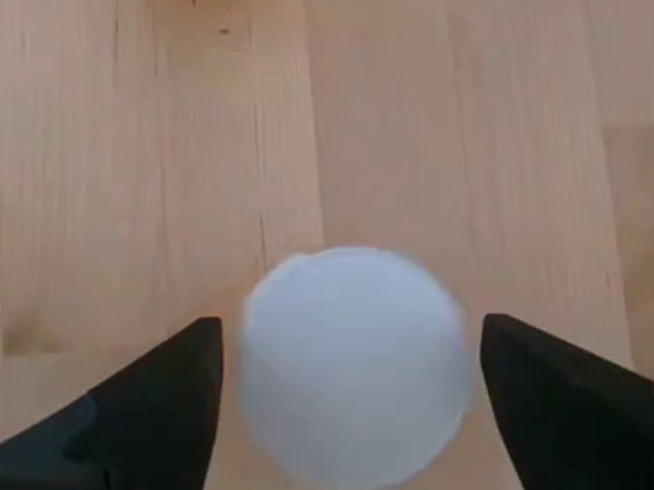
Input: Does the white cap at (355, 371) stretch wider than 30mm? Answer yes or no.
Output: yes
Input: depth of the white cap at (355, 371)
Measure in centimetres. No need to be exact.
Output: 11cm
